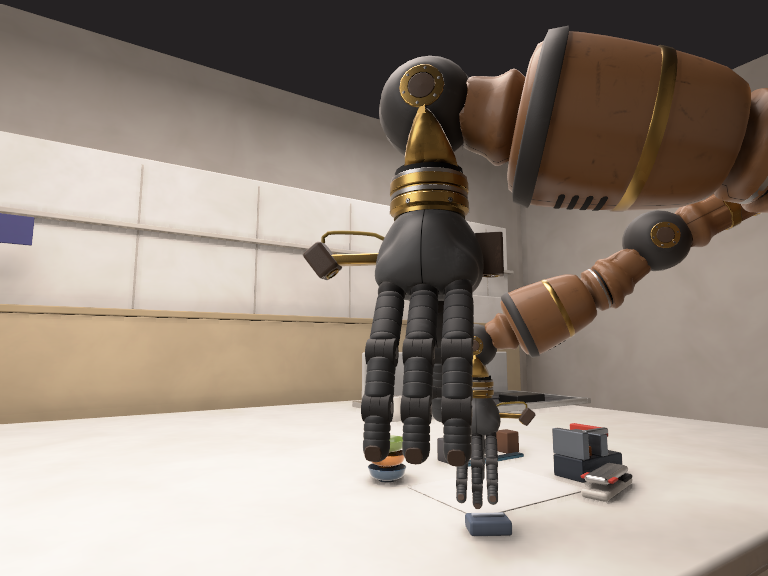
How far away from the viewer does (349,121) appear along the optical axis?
3.863 metres

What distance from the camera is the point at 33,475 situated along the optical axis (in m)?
1.110

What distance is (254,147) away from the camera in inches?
133.71

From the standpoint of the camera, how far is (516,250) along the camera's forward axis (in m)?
4.785

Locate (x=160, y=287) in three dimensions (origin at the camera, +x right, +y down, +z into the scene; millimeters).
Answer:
(-1228, -3, 2539)

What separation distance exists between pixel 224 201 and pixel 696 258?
10.969ft

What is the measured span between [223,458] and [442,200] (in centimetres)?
120.0

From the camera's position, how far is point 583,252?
13.830 feet

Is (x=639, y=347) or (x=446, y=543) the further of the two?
(x=639, y=347)

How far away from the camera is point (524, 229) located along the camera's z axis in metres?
4.821

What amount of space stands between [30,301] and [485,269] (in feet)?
8.536

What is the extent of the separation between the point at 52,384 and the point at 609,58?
2501 millimetres

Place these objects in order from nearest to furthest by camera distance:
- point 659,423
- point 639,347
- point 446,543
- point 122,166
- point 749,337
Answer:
point 446,543 < point 659,423 < point 122,166 < point 749,337 < point 639,347

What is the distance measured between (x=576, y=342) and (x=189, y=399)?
3.311 m

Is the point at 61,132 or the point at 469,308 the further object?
the point at 61,132

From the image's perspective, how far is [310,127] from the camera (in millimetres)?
3661

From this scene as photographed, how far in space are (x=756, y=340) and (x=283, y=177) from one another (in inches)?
136.67

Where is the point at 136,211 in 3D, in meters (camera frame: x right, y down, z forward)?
(-1.348, -0.417, 2.517)

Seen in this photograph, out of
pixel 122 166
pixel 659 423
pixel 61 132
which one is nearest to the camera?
pixel 659 423

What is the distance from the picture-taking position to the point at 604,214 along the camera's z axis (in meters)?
4.065

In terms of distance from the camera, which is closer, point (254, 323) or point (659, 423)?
point (659, 423)

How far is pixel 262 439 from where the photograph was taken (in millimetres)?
1548

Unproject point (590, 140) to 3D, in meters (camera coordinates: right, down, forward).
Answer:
(0.127, -0.091, 0.285)
